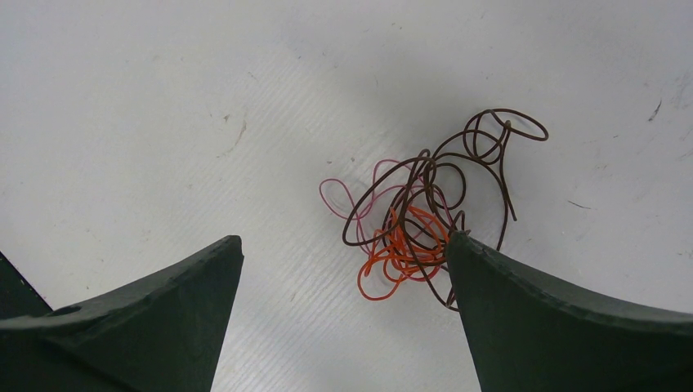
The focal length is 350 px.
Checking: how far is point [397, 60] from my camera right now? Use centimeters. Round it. 24cm.
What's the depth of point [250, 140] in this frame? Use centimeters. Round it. 26cm.
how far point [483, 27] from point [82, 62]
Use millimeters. 311mm.
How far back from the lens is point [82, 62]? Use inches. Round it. 11in.
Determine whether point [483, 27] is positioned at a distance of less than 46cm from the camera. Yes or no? Yes.
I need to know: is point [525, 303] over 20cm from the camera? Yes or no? No.
